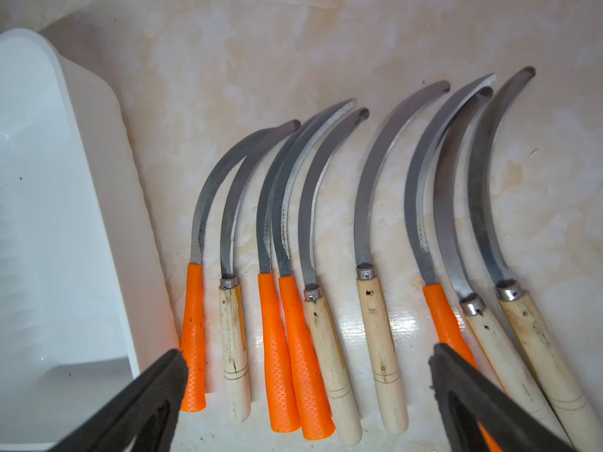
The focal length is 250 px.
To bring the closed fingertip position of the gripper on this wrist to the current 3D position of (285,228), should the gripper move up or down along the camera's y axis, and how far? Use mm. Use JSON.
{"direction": "up", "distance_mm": 47}

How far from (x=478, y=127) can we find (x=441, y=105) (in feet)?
0.11

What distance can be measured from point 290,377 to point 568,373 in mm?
227

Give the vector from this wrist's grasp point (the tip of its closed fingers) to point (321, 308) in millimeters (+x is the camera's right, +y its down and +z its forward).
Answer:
(15, 24, 141)

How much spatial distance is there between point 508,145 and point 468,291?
0.384 feet

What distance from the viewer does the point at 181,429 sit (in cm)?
30.7

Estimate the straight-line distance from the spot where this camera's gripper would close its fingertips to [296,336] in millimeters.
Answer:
162

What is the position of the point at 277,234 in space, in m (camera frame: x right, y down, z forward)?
(-0.024, 0.007, 0.254)

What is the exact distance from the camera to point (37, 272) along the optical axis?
13.39 inches

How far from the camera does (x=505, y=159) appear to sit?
20.2 cm

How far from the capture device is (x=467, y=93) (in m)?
0.20

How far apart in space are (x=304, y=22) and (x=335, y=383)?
314 mm

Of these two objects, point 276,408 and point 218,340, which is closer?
point 276,408

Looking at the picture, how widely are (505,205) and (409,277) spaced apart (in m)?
0.10

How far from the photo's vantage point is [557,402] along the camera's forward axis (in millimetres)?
190

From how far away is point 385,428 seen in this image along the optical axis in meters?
0.23

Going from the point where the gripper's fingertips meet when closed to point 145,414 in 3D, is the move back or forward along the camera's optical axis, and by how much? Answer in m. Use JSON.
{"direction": "back", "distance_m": 0.021}

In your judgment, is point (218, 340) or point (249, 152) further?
point (218, 340)

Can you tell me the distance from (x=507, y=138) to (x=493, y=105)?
28 mm

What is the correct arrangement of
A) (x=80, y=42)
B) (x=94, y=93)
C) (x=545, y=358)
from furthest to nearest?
(x=80, y=42) > (x=94, y=93) > (x=545, y=358)

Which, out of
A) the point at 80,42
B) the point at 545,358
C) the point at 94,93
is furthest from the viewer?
the point at 80,42

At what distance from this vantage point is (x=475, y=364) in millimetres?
222

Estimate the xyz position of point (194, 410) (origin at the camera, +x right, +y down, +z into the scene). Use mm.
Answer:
(-112, 180, 274)

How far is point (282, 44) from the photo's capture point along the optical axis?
9.45 inches

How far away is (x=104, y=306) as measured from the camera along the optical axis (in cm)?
31.7

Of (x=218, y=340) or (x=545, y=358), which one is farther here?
(x=218, y=340)

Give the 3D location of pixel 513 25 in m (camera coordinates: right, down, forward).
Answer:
(0.170, -0.150, 0.193)
